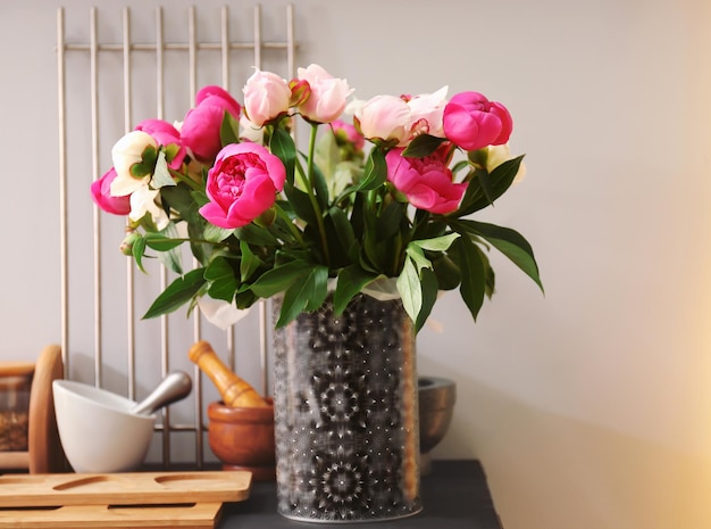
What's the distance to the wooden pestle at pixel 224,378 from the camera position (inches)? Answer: About 67.3 in.
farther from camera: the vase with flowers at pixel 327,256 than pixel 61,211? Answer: no
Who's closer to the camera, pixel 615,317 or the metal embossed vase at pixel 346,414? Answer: The metal embossed vase at pixel 346,414 is closer to the camera.
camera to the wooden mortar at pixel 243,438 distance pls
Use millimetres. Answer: Its depth is about 1650 mm.
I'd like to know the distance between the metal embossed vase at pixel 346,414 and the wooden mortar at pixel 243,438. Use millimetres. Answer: That's roughly 218 mm.
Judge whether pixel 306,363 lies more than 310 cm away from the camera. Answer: no
